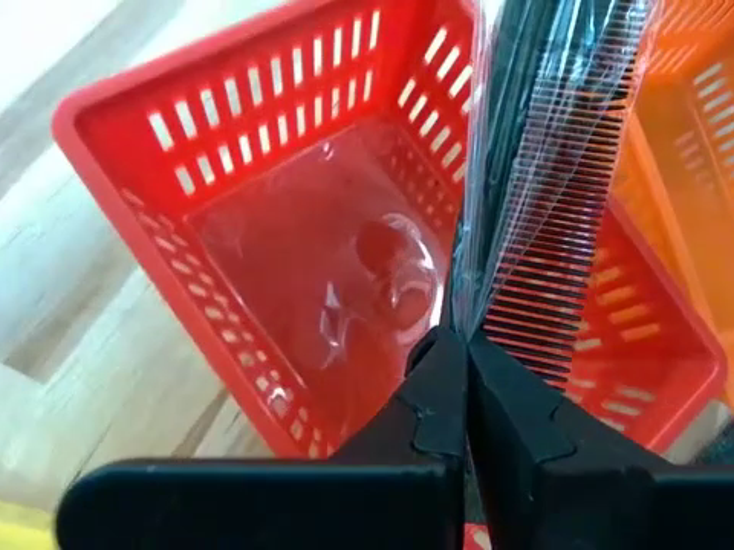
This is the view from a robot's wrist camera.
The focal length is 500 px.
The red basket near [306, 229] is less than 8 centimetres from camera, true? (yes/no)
no

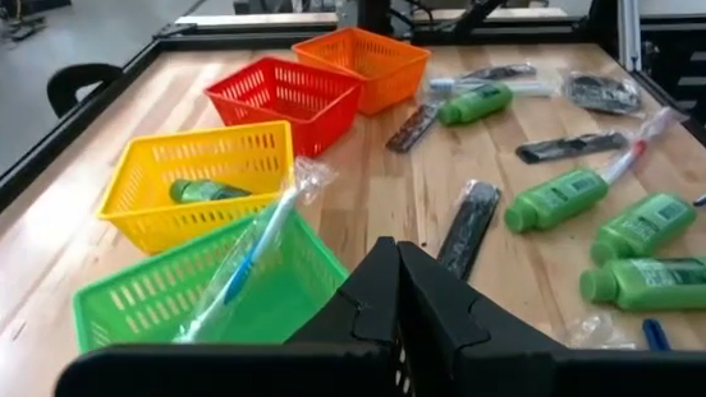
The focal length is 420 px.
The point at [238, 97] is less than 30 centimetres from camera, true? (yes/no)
no

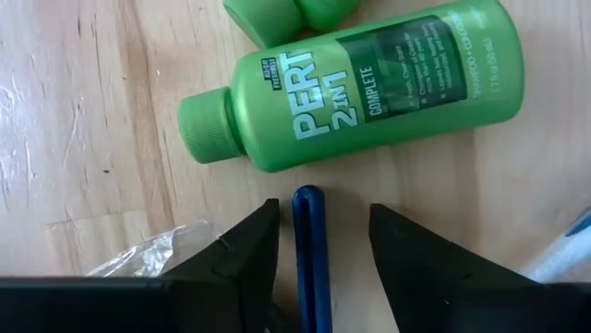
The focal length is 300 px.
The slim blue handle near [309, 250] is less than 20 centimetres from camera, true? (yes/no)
yes

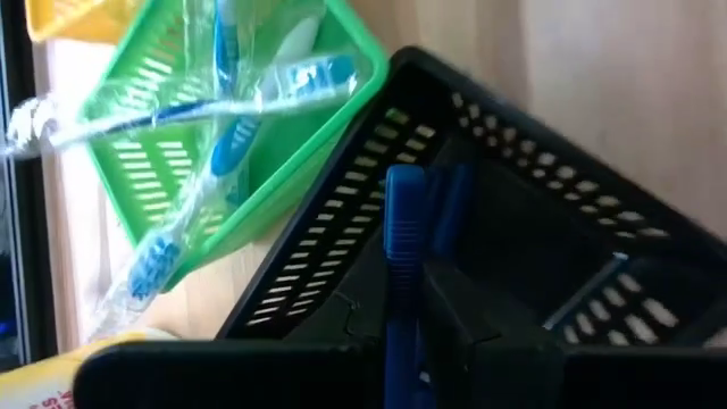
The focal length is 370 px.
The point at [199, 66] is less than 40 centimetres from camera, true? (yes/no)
yes

